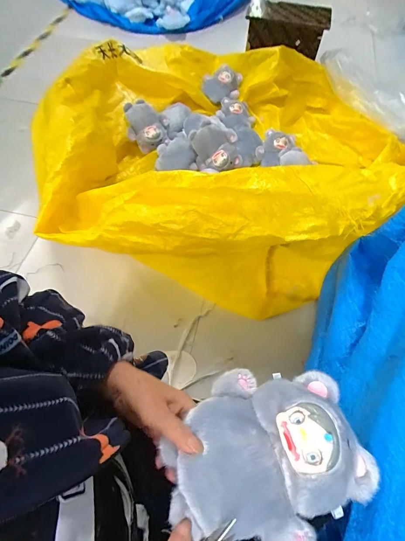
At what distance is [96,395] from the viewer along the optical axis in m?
0.318

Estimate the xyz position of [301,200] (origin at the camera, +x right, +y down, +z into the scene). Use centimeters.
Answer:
(19.4, -13.7, 56.9)

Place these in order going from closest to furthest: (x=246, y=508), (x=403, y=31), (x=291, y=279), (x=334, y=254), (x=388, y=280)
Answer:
(x=246, y=508), (x=388, y=280), (x=334, y=254), (x=291, y=279), (x=403, y=31)

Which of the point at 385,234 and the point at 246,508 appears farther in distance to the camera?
the point at 385,234

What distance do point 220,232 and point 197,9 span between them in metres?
1.841

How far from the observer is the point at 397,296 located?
43.7 centimetres

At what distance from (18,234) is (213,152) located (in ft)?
2.469

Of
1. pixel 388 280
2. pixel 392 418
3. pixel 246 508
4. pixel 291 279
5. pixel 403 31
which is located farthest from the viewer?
pixel 403 31

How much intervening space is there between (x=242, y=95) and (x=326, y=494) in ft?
4.726

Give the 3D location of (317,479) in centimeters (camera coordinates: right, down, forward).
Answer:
(10.9, 19.8, 27.6)

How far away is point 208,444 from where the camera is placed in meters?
0.298

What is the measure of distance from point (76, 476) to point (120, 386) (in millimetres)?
109

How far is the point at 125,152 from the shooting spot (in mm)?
1131

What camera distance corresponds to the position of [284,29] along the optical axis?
1171mm

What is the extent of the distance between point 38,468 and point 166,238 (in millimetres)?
449

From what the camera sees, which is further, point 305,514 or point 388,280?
point 388,280

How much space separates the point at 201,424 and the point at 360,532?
200 mm

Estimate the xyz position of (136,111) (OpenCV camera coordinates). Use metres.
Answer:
(-0.250, -0.601, 1.098)

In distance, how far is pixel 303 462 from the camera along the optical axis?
0.282m

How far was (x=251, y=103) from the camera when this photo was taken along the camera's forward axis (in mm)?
1323

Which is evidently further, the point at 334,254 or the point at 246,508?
the point at 334,254

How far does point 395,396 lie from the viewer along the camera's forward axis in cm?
35.0

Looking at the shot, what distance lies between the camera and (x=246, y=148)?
115.1 centimetres
